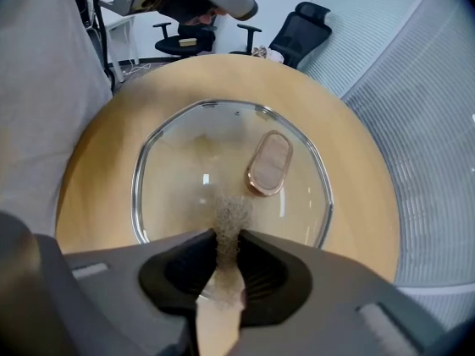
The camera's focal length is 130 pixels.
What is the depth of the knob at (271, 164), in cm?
12.3
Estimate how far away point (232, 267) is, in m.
0.095
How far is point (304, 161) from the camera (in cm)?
21.3
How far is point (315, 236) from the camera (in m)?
0.162
